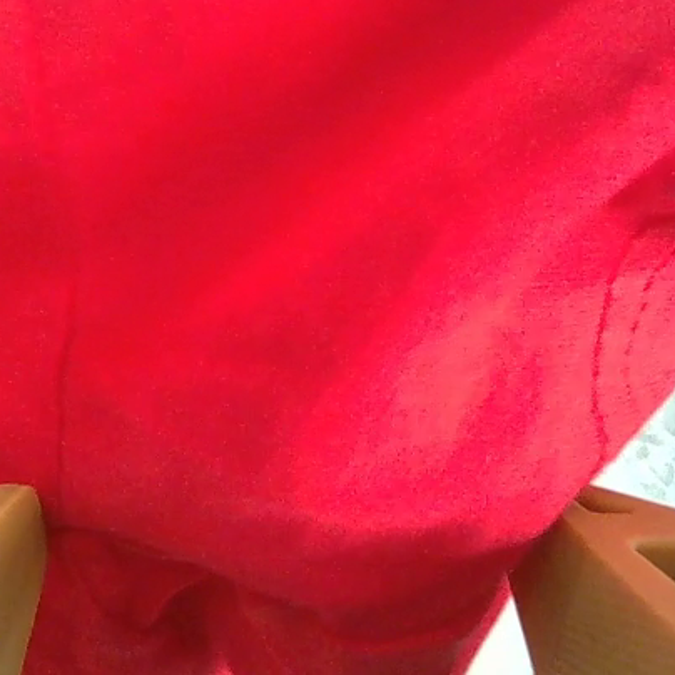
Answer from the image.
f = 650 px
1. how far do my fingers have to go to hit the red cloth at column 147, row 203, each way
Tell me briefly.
I'd say 0.016 metres left, 0.042 metres up and 0.011 metres forward.
